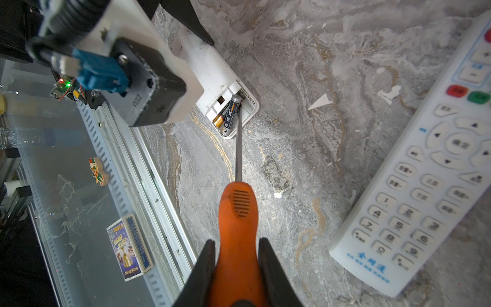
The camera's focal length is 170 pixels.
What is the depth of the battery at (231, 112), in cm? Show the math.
Real size ≈ 4.6 cm
Edges: (224, 136), (237, 94)
Size in pixels = √((237 - 224)² + (136 - 94)²) = 44 px
Distance = focal length × real size / size in pixels = 170 × 4.6 / 44 = 17.8 cm
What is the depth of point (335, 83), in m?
0.150
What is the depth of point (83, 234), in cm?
37.8
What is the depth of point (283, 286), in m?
0.062
